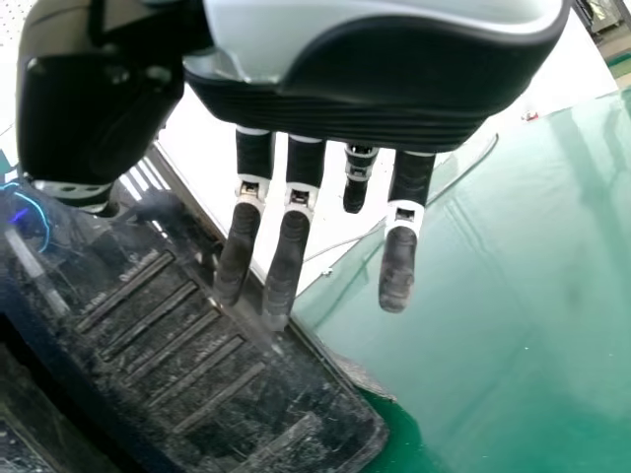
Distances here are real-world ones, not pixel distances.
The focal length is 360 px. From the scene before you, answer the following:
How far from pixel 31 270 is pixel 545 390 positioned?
0.925 ft

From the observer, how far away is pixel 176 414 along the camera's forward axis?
15.5cm

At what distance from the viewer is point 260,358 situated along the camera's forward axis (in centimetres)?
17.0

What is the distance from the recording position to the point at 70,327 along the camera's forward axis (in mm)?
143

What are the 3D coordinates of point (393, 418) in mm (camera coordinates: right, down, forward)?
(45, 141, 222)

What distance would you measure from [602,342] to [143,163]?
27.2 centimetres

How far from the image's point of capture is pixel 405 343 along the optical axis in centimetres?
30.1

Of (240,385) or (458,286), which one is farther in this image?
(458,286)

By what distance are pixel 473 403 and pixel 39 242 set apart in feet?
0.855

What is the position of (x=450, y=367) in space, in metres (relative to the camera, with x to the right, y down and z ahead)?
(0.088, 0.111, 0.239)

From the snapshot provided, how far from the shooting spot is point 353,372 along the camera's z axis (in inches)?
9.93

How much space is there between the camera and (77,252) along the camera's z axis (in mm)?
148

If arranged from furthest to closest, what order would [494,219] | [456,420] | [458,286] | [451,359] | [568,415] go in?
[494,219]
[458,286]
[451,359]
[456,420]
[568,415]

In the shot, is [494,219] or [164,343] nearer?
[164,343]

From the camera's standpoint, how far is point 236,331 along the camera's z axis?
0.168m

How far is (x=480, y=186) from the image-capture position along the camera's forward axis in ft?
1.770

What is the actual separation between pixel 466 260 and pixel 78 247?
0.345 meters

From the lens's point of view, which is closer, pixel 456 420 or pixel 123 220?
pixel 123 220

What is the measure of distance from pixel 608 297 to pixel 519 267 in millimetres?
105

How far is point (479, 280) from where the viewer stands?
316 mm

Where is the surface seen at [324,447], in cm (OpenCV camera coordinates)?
(-0.2, 13.0, 17.4)

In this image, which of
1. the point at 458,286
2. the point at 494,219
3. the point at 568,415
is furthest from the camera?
the point at 494,219

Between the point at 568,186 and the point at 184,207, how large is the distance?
38.9 cm
